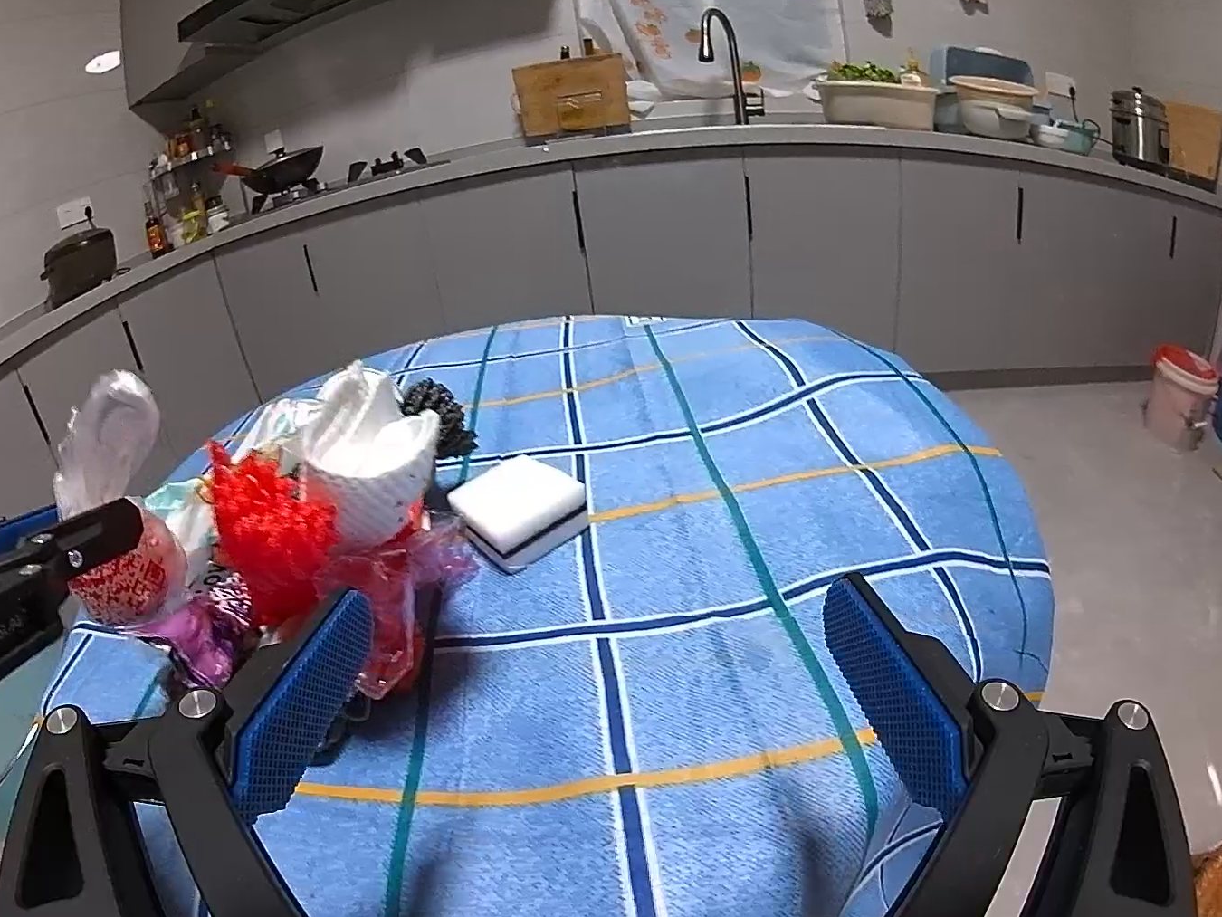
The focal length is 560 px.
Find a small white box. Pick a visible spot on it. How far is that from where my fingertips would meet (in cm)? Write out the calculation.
Where the fingertips would meet: at (596, 581), depth ≈ 12.9 cm
Small white box: at (520, 509), depth ≈ 27.6 cm
Ahead = object depth - fingertip depth = 27.6 - 12.9 = 14.7 cm
Right of the fingertips ≈ -3.7 cm
Down from the fingertips ≈ 0.4 cm
Straight-line distance = √(ahead² + right² + down²) = √(14.7² + (-3.7)² + 0.4²) = 15.2 cm
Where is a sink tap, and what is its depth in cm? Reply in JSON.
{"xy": [712, 14], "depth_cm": 131.2}
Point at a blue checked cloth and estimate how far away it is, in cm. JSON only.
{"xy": [662, 803], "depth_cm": 14.7}
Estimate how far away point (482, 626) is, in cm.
24.1
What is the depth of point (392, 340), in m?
1.593
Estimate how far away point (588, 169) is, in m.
1.290
